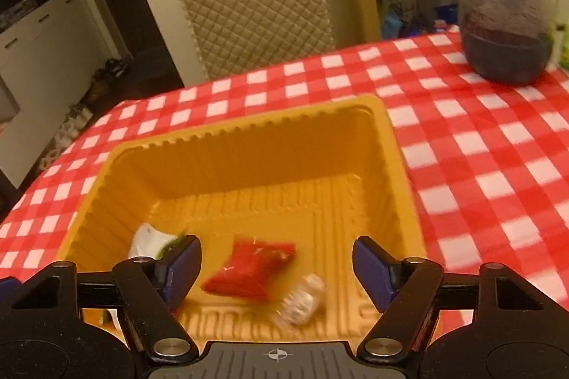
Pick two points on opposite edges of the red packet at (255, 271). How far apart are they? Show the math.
Real span ≈ 3.8 cm
Edges: (230, 255), (273, 283)
Span in the image = √((273 − 230)² + (283 − 255)²) = 51 px
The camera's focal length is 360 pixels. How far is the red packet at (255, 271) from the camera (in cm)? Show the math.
Distance from the camera = focal length × real span / span in the image = 360 × 3.8 / 51 = 26.8 cm
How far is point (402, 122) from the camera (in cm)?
35.8
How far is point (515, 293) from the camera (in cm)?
7.1
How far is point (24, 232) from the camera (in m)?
0.392
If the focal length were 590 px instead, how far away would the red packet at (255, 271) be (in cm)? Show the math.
Distance from the camera = focal length × real span / span in the image = 590 × 3.8 / 51 = 44.0 cm
